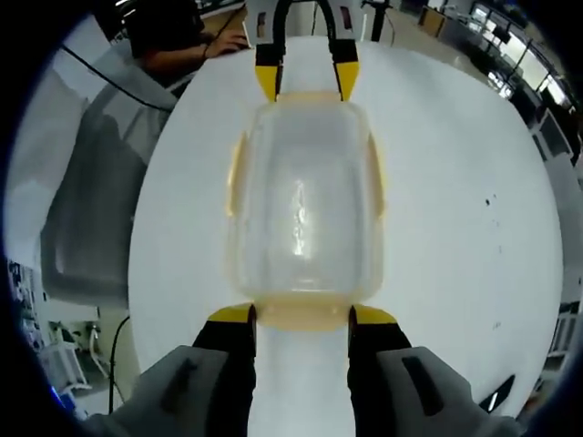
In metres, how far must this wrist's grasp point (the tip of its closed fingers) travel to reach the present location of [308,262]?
0.052

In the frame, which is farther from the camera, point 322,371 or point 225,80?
point 225,80

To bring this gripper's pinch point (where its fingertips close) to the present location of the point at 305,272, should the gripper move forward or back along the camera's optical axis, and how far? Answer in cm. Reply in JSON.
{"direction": "forward", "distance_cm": 4.7}

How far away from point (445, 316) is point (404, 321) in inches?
2.63

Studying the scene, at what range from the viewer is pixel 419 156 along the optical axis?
0.226 metres

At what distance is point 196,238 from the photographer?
0.215m

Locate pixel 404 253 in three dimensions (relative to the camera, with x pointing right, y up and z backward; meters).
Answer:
(0.119, -0.037, -0.196)

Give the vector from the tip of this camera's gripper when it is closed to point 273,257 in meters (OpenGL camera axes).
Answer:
(-0.036, 0.020, -0.058)

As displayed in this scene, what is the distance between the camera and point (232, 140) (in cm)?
24.9

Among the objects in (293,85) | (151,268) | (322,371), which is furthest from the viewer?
(293,85)

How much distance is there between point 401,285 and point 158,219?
12.92 inches

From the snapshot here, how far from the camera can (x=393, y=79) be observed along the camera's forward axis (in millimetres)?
275

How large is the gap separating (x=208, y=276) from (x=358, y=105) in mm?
323

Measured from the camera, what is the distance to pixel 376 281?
190 mm

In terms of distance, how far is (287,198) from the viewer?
0.199 m

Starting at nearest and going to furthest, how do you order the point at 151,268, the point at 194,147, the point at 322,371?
1. the point at 322,371
2. the point at 151,268
3. the point at 194,147

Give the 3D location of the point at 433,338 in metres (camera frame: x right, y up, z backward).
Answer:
(0.167, -0.146, -0.165)

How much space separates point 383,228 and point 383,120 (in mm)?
170

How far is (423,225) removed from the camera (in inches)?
7.95

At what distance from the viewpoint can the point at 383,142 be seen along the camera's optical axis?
0.234m

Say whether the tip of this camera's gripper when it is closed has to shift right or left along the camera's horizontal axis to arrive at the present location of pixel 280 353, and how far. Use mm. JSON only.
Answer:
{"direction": "left", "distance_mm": 33}

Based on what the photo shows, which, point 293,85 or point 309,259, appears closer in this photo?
point 309,259

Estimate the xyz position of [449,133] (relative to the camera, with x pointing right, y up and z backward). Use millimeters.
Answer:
(265, 156, -237)

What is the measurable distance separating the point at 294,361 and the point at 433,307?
0.574 ft

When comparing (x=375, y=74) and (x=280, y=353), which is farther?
(x=375, y=74)

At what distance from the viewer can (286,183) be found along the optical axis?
20.6 cm

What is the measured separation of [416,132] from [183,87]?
0.655m
